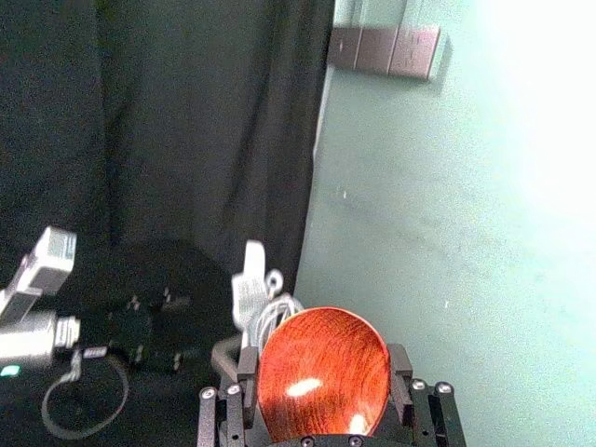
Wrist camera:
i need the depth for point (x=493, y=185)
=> about 67.9 cm
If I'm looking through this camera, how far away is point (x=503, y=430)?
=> about 73.1 cm
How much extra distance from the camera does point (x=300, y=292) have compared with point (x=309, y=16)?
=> about 27.2 cm
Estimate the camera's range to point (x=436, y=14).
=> about 70.3 cm
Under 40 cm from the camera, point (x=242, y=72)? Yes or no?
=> no
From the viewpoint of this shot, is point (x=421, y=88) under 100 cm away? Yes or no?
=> yes
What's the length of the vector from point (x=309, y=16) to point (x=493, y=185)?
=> about 53.7 cm
